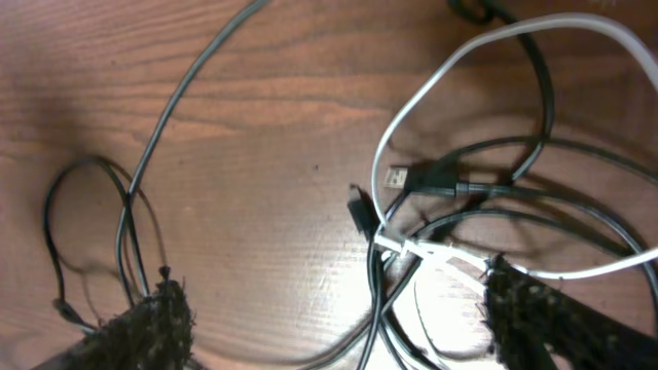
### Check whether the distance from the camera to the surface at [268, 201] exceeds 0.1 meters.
yes

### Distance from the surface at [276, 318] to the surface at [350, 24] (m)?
I'd say 0.20 meters.

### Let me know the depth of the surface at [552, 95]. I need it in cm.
Approximately 16 centimeters.

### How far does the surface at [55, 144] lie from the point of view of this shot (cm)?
I'd say 31 centimeters.

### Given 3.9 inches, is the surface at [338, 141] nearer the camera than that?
no

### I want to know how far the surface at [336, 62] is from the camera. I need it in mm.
The depth is 202 millimeters.

